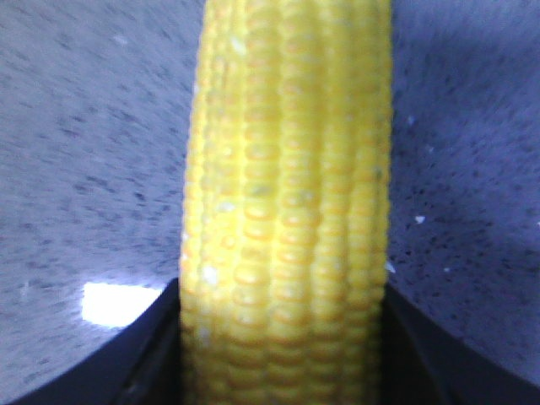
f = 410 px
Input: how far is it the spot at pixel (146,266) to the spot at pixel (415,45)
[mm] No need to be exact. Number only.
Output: 149
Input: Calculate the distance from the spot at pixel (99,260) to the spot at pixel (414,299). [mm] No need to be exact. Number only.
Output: 136
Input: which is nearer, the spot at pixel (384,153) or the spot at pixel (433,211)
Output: spot at pixel (384,153)
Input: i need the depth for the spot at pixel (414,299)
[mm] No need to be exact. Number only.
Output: 171
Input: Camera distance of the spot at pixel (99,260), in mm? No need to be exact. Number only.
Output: 186
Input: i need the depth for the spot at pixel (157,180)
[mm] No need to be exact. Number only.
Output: 185
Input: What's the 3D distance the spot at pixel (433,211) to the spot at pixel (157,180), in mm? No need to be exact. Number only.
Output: 119
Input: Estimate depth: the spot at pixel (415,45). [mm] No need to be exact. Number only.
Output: 176
